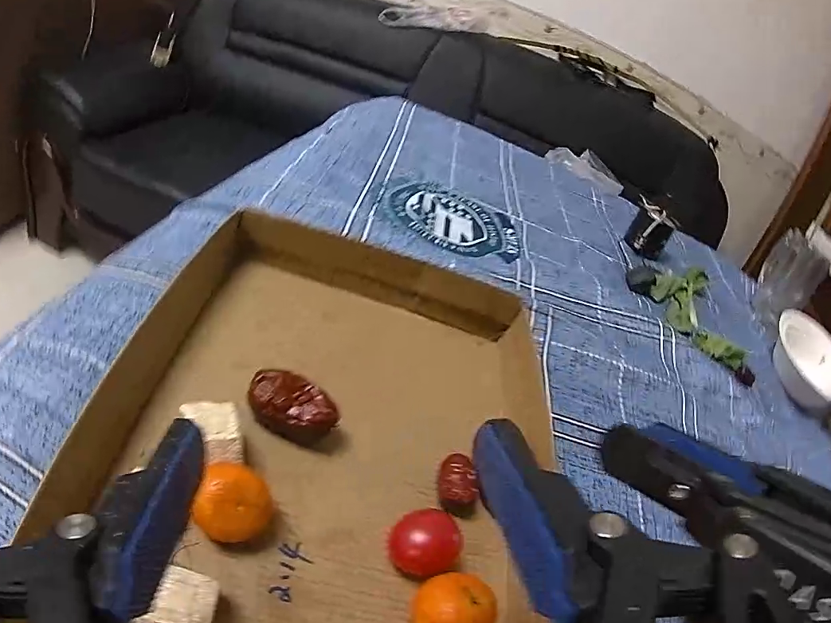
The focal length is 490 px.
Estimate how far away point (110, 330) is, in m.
0.24
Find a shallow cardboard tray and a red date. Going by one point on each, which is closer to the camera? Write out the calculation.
Shallow cardboard tray: pixel (422, 351), depth ≈ 30.4 cm
Red date: pixel (285, 401), depth ≈ 21.7 cm
Comparison: 21.7 < 30.4
Closer: red date
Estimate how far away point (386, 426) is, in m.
0.25
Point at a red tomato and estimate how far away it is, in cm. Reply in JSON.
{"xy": [426, 542], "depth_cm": 17.8}
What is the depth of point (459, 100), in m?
1.26
